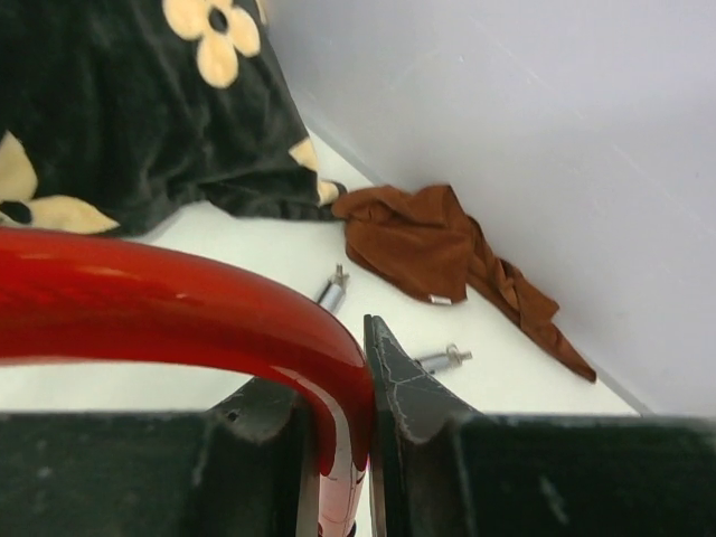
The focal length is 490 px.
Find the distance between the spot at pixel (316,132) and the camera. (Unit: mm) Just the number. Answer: 687
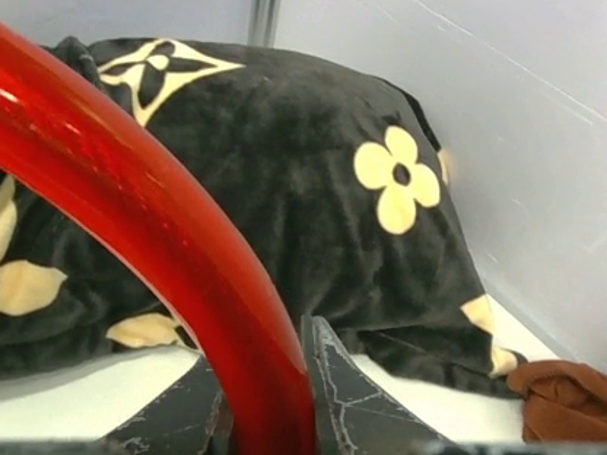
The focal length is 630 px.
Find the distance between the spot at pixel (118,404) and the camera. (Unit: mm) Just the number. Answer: 563
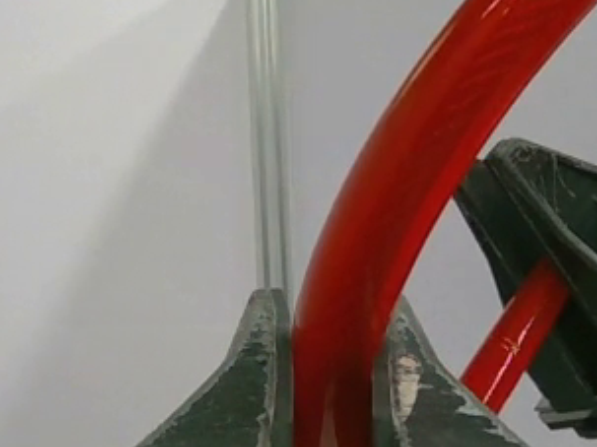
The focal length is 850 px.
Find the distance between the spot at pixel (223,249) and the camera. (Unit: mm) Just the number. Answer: 939
